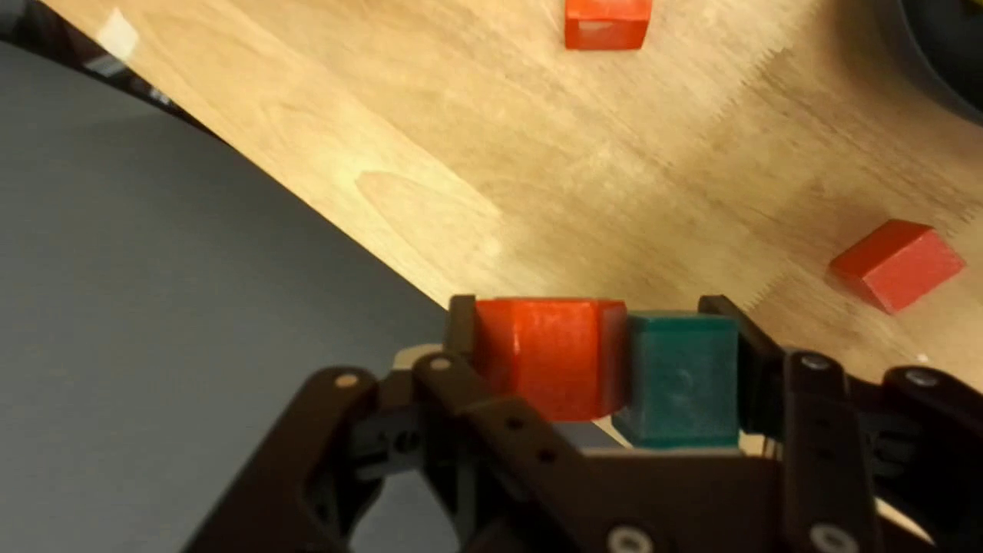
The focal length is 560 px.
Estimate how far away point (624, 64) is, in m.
0.298
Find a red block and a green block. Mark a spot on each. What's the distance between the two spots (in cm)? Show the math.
Red block: pixel (899, 262), depth ≈ 26.2 cm
Green block: pixel (677, 413), depth ≈ 14.0 cm
Offset in the image plane ≈ 14.9 cm
Depth offset = 26.2 − 14.0 = 12.2 cm
Straight-line distance = √(offset in the image plane² + depth offset²) = √(14.9² + 12.2²) = 19.3 cm
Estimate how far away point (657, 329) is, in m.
0.141
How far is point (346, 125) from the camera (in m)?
0.331
